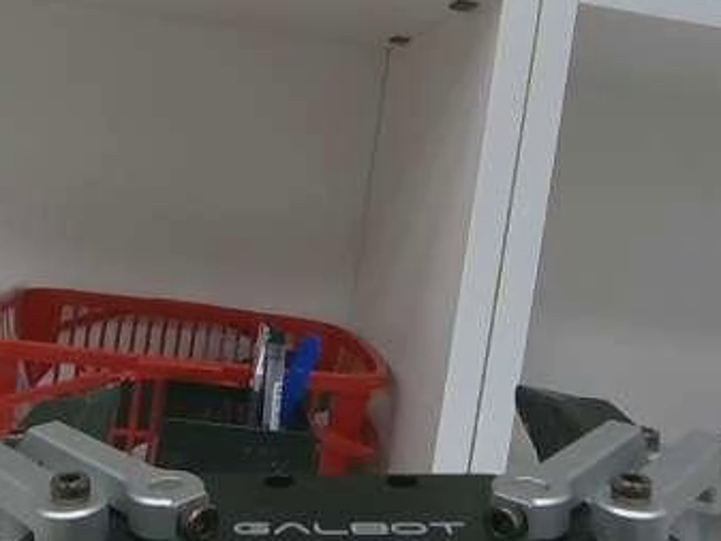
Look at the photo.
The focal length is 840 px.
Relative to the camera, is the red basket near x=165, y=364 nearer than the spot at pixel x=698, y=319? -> Yes
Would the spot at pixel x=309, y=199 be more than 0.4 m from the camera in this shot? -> Yes
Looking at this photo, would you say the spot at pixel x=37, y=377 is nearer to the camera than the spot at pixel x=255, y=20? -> Yes
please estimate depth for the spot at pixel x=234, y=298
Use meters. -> 0.634
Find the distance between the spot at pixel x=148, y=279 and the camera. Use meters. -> 0.619
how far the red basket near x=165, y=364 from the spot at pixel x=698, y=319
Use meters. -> 0.468
